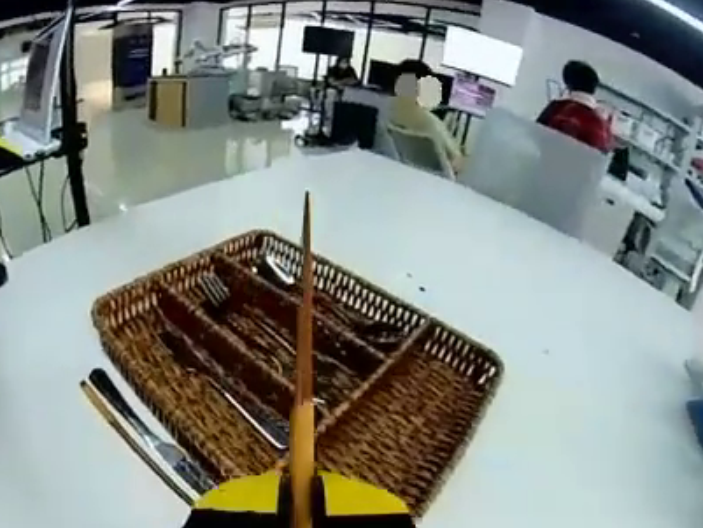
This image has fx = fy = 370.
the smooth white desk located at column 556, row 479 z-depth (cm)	28
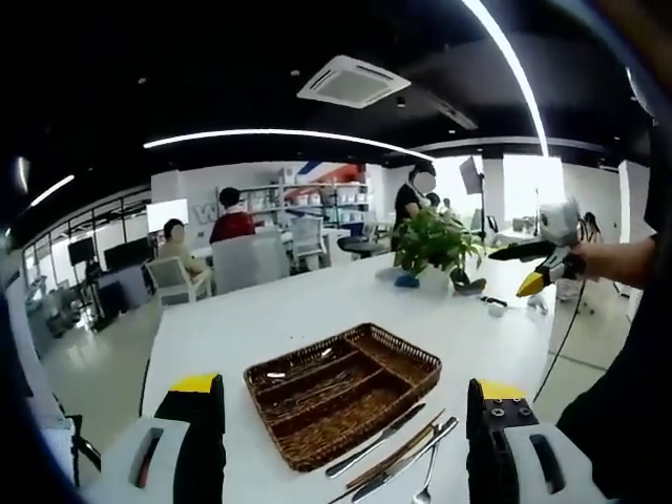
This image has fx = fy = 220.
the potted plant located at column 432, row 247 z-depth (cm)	77
